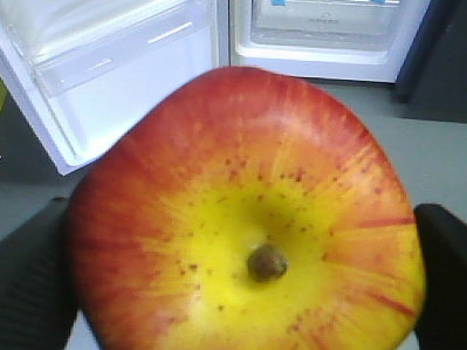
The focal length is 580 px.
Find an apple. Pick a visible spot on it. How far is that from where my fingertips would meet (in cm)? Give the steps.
Where the fingertips would meet: at (251, 242), depth: about 12.0 cm
Apple: at (242, 234), depth: about 9.4 cm
Ahead = object depth - fingertip depth = 9.4 - 12.0 = -2.6 cm
Right of the fingertips: about -0.1 cm
Down from the fingertips: about -0.8 cm
Total distance = sqrt(ahead^2 + right^2 + down^2) = sqrt((-2.6)^2 + (-0.1)^2 + (-0.8)^2) = 2.7 cm
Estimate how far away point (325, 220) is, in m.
0.093
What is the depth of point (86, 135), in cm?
106.1
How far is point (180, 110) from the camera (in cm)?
10.8
